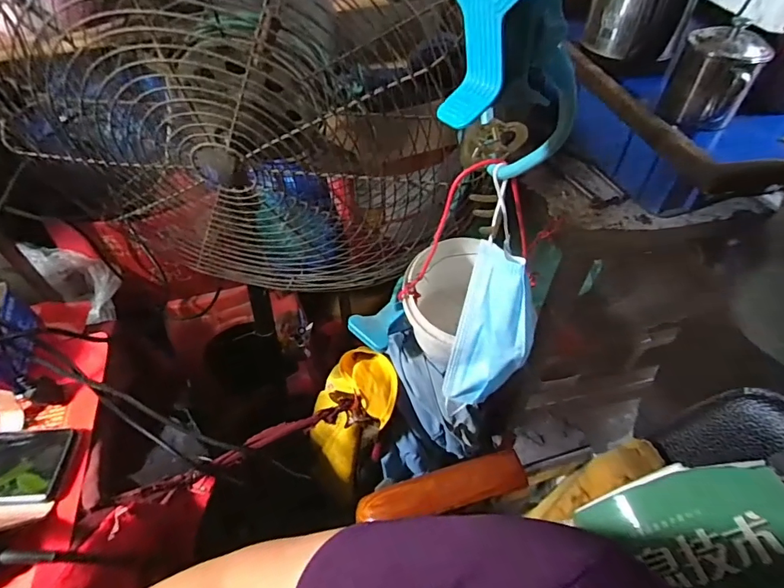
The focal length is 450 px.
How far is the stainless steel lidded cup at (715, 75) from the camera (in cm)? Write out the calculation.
Edge pixels: (747, 19), (675, 126)
Physical size ≈ 17.4 cm
Size in the image = √((747 - 675)² + (126 - 19)²) = 129 px
Distance from the camera = focal length × physical size / size in the image = 450 × 17.4 / 129 = 60.7 cm
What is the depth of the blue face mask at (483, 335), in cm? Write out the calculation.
Edge pixels: (503, 248), (460, 408)
Physical size ≈ 13.5 cm
Size in the image = √((503 - 460)² + (408 - 248)²) = 166 px
Distance from the camera = focal length × physical size / size in the image = 450 × 13.5 / 166 = 36.6 cm
